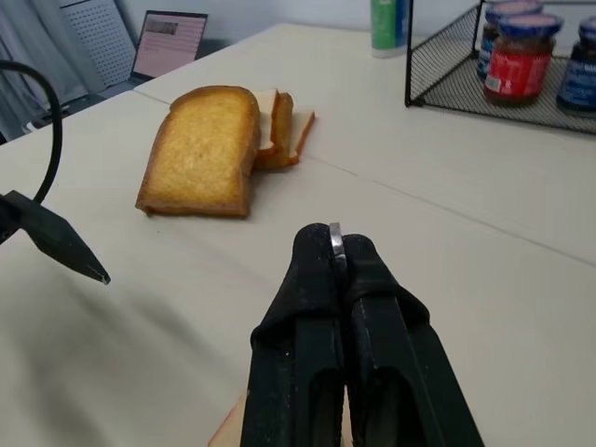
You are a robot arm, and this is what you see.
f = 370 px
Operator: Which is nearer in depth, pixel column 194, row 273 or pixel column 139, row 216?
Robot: Pixel column 194, row 273
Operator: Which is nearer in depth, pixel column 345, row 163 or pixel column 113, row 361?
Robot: Pixel column 113, row 361
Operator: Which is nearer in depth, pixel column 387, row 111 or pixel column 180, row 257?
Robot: Pixel column 180, row 257
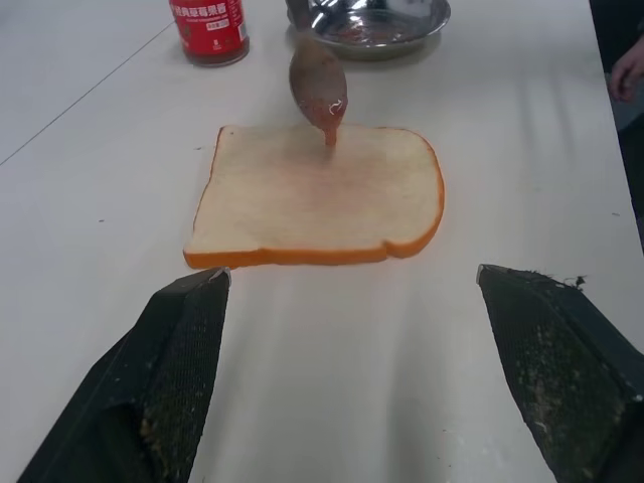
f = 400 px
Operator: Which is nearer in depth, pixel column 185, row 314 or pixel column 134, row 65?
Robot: Pixel column 185, row 314
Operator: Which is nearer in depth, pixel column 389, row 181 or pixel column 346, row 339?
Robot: Pixel column 346, row 339
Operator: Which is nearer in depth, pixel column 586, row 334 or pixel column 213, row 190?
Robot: Pixel column 586, row 334
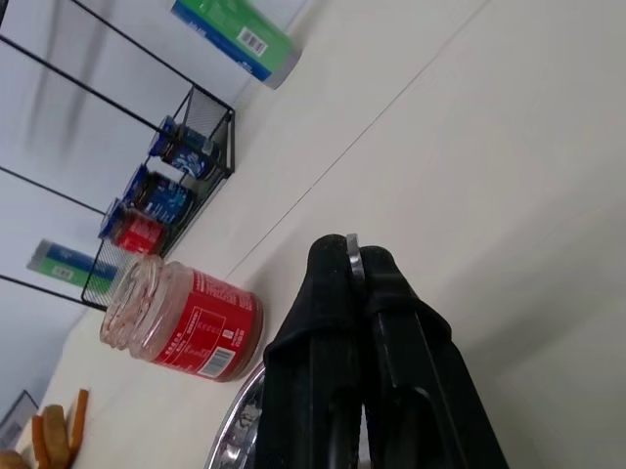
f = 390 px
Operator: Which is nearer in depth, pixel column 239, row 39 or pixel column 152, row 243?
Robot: Pixel column 239, row 39
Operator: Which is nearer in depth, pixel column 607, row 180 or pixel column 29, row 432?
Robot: Pixel column 607, row 180
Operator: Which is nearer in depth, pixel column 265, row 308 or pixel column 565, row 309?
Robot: Pixel column 565, row 309
